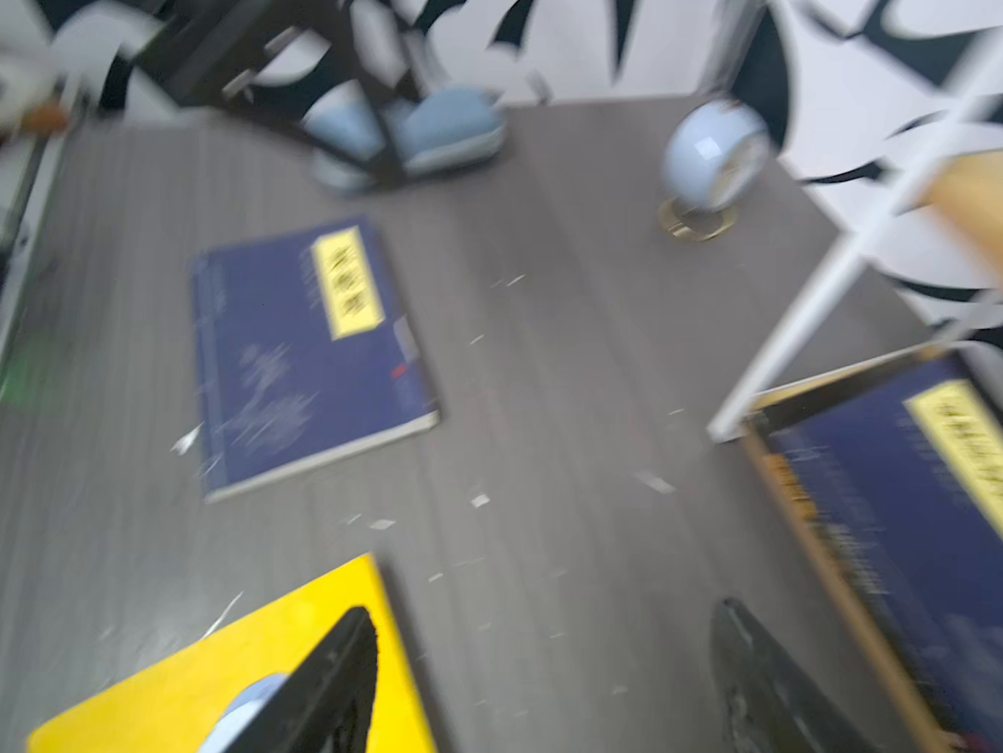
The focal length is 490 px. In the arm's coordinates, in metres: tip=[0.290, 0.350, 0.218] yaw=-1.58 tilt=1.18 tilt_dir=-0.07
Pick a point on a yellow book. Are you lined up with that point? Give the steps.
Yellow book: at (137, 732)
Going straight down, the gripper lands at: (485, 727)
Offset right in the picture ~ -0.149 m
Offset up in the picture ~ -0.003 m
Picture right, in the arm's axes = (cos(yaw), sin(yaw)) = (cos(-1.58), sin(-1.58)) = (-0.009, -1.000)
Picture up, in the arm's axes = (-sin(yaw), cos(yaw)) = (1.000, -0.009)
Move = offset right * picture right + offset up * picture up = -0.149 * (-0.009, -1.000) + (-0.003) * (1.000, -0.009) = (-0.002, 0.149) m
Goal = tip + move = (0.290, 0.350) + (-0.002, 0.149) = (0.288, 0.499) m
Length of the move = sqrt((-0.002)**2 + 0.149**2) = 0.149 m
Lined up (within 0.02 m)? 0.149 >= 0.02, so no
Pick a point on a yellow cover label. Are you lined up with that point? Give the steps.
Yellow cover label: at (950, 414)
Going straight down, the gripper lands at: (485, 727)
Offset right in the picture ~ 0.263 m
Offset up in the picture ~ 0.135 m
Picture right, in the arm's axes = (cos(yaw), sin(yaw)) = (cos(-1.58), sin(-1.58)) = (-0.009, -1.000)
Picture up, in the arm's axes = (-sin(yaw), cos(yaw)) = (1.000, -0.009)
Move = offset right * picture right + offset up * picture up = 0.263 * (-0.009, -1.000) + 0.135 * (1.000, -0.009) = (0.133, -0.264) m
Goal = tip + move = (0.290, 0.350) + (0.133, -0.264) = (0.423, 0.086) m
Length of the move = sqrt(0.133**2 + (-0.264)**2) = 0.296 m
Lined up (within 0.02 m)? 0.296 >= 0.02, so no
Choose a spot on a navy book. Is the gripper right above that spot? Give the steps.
Navy book: at (313, 383)
Going straight down, the gripper lands at: (485, 727)
Offset right in the picture ~ -0.124 m
Offset up in the picture ~ 0.167 m
Picture right, in the arm's axes = (cos(yaw), sin(yaw)) = (cos(-1.58), sin(-1.58)) = (-0.009, -1.000)
Picture up, in the arm's axes = (-sin(yaw), cos(yaw)) = (1.000, -0.009)
Move = offset right * picture right + offset up * picture up = -0.124 * (-0.009, -1.000) + 0.167 * (1.000, -0.009) = (0.168, 0.122) m
Goal = tip + move = (0.290, 0.350) + (0.168, 0.122) = (0.458, 0.472) m
Length of the move = sqrt(0.168**2 + 0.122**2) = 0.208 m
Lined up (within 0.02 m)? 0.208 >= 0.02, so no
